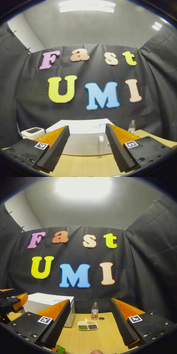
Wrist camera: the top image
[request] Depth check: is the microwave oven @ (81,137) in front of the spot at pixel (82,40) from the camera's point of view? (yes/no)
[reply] Yes
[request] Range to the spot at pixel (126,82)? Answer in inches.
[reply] ~34.5in
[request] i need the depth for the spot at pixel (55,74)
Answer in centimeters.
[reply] ~88.8cm
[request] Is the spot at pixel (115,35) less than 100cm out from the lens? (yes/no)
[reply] No
